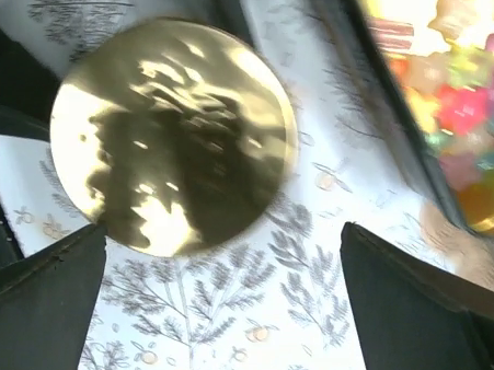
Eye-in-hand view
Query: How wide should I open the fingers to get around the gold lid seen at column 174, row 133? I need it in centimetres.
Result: 8.0
